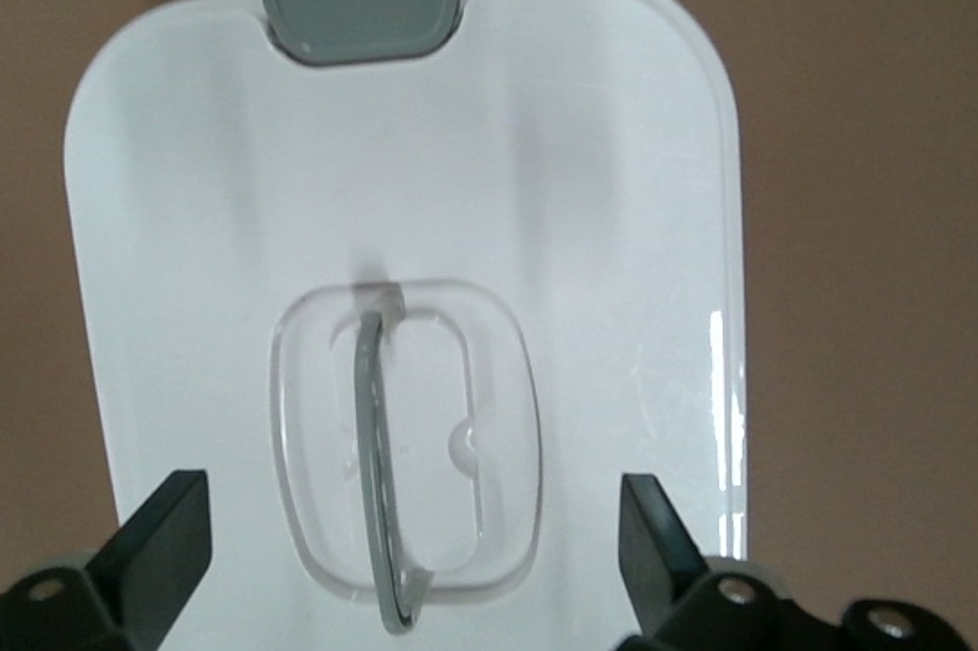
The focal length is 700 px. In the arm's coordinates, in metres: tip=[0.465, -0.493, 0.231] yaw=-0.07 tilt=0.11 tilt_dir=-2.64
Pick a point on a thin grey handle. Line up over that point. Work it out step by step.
Thin grey handle: pixel (400, 585)
Spot straight below the gripper: (451, 390)
Offset right in the picture ≈ -0.017 m
Offset up in the picture ≈ -0.061 m
Picture right, in the arm's axes = (cos(yaw), sin(yaw)) = (cos(-0.07), sin(-0.07)) = (0.998, -0.070)
Picture up, in the arm's axes = (-sin(yaw), cos(yaw)) = (0.070, 0.998)
Move = offset right × picture right + offset up × picture up = -0.017 × (0.998, -0.070) + (-0.061) × (0.070, 0.998) = (-0.021, -0.060) m
New position = tip + move = (0.465, -0.493) + (-0.021, -0.060) = (0.444, -0.553) m
Length of the move = √((-0.021)² + (-0.060)²) = 0.064 m
Already lined up (within 0.02 m)? 0.064 ≥ 0.02, so no
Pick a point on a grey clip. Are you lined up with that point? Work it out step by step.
Grey clip: pixel (383, 9)
Spot straight below the gripper: (451, 390)
Offset right in the picture ≈ -0.018 m
Offset up in the picture ≈ 0.127 m
Picture right, in the arm's axes = (cos(yaw), sin(yaw)) = (cos(-0.07), sin(-0.07)) = (0.998, -0.070)
Picture up, in the arm's axes = (-sin(yaw), cos(yaw)) = (0.070, 0.998)
Move = offset right × picture right + offset up × picture up = -0.018 × (0.998, -0.070) + 0.127 × (0.070, 0.998) = (-0.009, 0.128) m
New position = tip + move = (0.465, -0.493) + (-0.009, 0.128) = (0.456, -0.365) m
Length of the move = √((-0.009)² + 0.128²) = 0.128 m
Lined up (within 0.02 m)? 0.128 ≥ 0.02, so no
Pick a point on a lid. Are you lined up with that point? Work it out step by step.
Lid: pixel (410, 285)
Spot straight below the gripper: (451, 390)
Offset right in the picture ≈ -0.014 m
Offset up in the picture ≈ 0.038 m
Picture right, in the arm's axes = (cos(yaw), sin(yaw)) = (cos(-0.07), sin(-0.07)) = (0.998, -0.070)
Picture up, in the arm's axes = (-sin(yaw), cos(yaw)) = (0.070, 0.998)
Move = offset right × picture right + offset up × picture up = -0.014 × (0.998, -0.070) + 0.038 × (0.070, 0.998) = (-0.011, 0.039) m
New position = tip + move = (0.465, -0.493) + (-0.011, 0.039) = (0.454, -0.454) m
Length of the move = √((-0.011)² + 0.039²) = 0.041 m
Lined up (within 0.02 m)? 0.041 ≥ 0.02, so no
